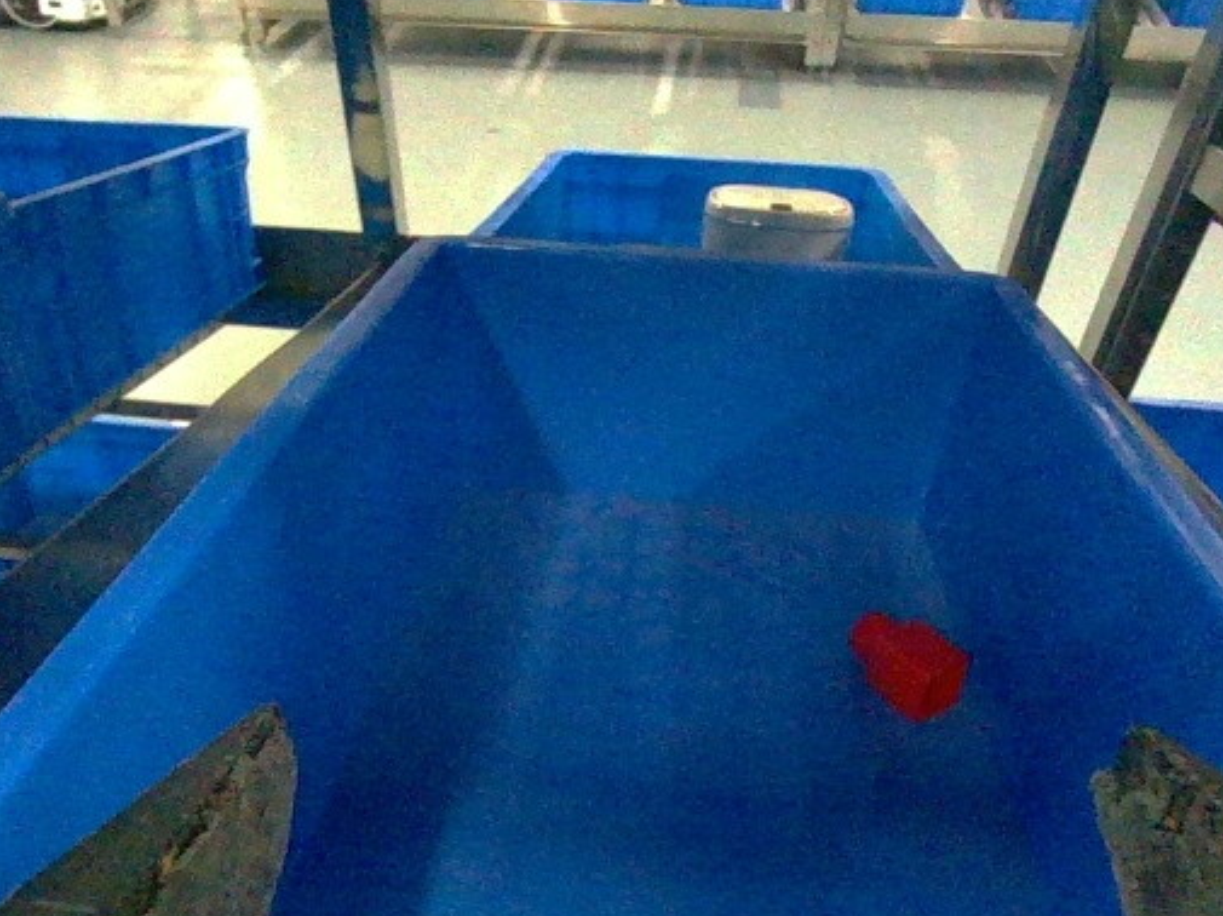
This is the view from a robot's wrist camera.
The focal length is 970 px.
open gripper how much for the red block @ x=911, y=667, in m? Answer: 0.045 meters
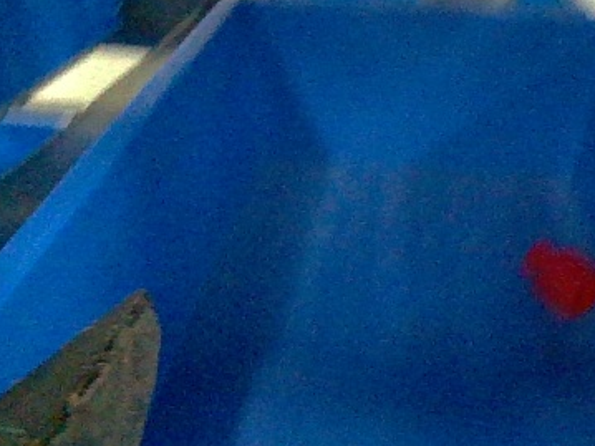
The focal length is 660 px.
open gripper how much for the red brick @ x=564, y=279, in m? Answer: 0.066 meters
